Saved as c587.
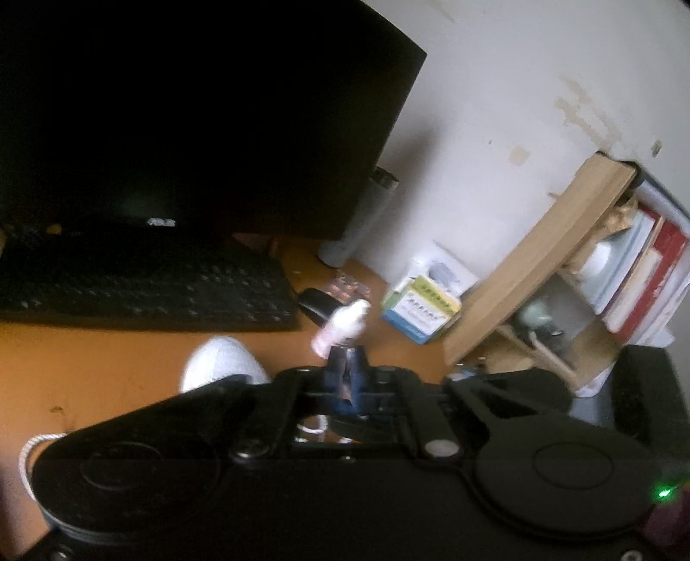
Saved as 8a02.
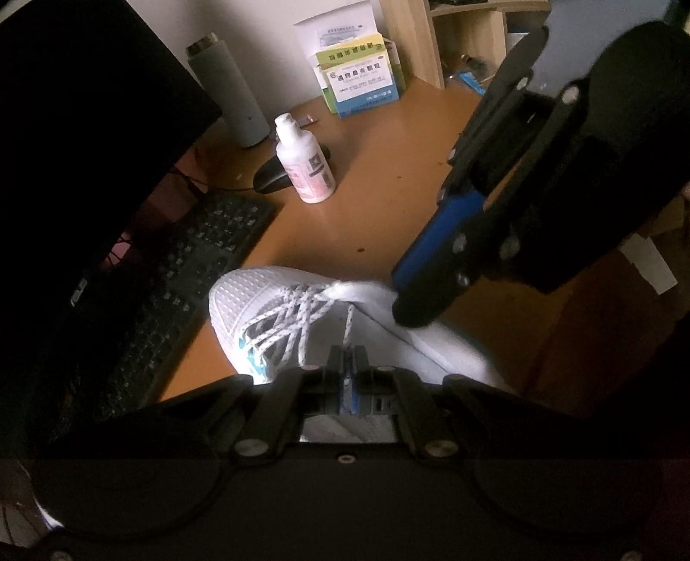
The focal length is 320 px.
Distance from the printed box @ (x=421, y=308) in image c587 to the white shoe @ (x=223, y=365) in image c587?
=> 15.1 inches
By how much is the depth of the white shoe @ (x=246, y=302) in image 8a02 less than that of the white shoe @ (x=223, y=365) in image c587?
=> 2.7 inches
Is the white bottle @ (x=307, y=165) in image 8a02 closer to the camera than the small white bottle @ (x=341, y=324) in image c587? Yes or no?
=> yes
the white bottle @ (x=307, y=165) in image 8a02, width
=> 1.8 inches
